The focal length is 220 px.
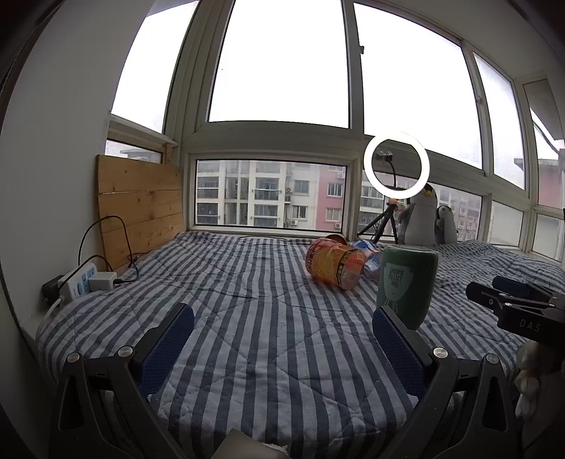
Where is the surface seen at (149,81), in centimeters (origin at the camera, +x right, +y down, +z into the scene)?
(-46.6, -55.8, 49.7)

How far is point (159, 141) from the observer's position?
610 millimetres

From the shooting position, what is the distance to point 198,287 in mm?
358

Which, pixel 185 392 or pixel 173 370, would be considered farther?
pixel 173 370

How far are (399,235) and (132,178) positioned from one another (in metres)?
0.974

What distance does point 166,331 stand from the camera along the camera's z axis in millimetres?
79

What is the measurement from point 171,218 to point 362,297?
675mm

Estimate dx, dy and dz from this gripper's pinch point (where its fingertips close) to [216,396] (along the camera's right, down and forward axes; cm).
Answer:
(-6.1, 10.8, 2.5)

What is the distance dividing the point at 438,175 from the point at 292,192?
2.300 feet

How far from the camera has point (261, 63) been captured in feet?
2.309

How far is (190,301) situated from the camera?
30.8 cm

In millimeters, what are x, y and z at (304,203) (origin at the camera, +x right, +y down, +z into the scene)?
(89, -152, 888)

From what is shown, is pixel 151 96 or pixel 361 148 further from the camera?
pixel 361 148

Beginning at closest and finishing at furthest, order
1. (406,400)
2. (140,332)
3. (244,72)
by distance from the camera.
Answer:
(406,400)
(140,332)
(244,72)

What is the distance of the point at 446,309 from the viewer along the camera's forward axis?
0.968 feet

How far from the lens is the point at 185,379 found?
166 millimetres

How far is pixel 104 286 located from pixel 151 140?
1.693 feet

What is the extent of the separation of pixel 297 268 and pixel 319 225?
44.9 centimetres

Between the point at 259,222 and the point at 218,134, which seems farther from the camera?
the point at 259,222

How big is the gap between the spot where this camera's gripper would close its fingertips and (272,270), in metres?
0.344

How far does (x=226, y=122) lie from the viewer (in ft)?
2.445

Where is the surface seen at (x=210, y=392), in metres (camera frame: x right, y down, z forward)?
(-0.067, 0.141, 0.158)

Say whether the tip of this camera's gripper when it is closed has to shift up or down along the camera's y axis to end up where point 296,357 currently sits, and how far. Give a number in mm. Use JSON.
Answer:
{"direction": "down", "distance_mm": 93}

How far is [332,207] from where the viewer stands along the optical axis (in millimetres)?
892

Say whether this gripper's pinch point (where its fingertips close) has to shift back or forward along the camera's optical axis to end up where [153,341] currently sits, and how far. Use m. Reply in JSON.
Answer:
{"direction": "back", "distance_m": 0.060}

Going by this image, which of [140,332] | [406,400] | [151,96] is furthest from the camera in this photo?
[151,96]

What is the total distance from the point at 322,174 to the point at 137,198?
2.241 feet
